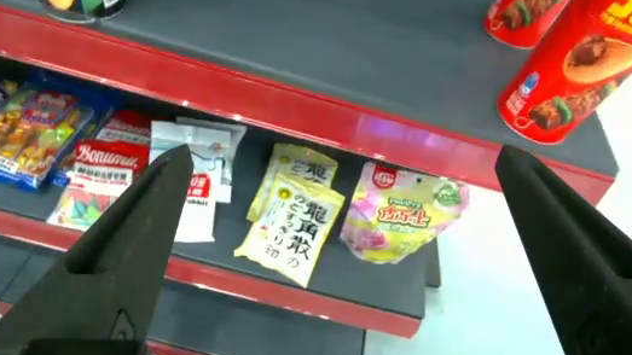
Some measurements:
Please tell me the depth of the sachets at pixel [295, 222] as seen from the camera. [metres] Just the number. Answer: 0.708
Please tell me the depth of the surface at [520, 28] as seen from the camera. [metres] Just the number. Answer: 0.417
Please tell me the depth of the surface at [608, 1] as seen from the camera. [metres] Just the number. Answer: 0.258
